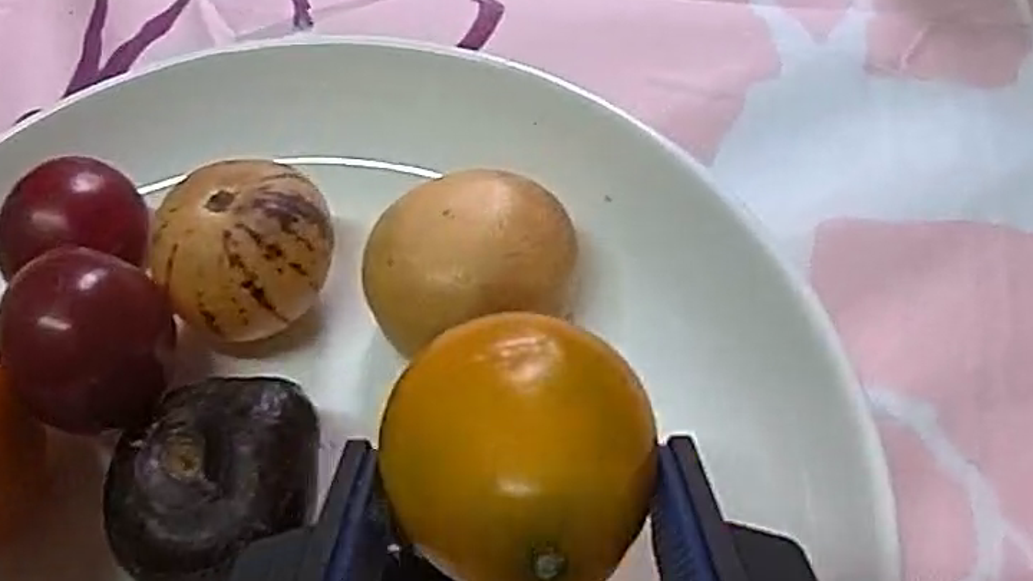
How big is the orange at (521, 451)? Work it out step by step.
Physical span ≈ 3.6 cm
Endpoints: (444, 568), (597, 338)
Span in the image = sqrt((597 - 444)^2 + (568 - 338)^2) = 276 px
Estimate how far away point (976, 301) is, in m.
0.193
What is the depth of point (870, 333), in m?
0.192
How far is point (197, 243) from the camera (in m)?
0.177
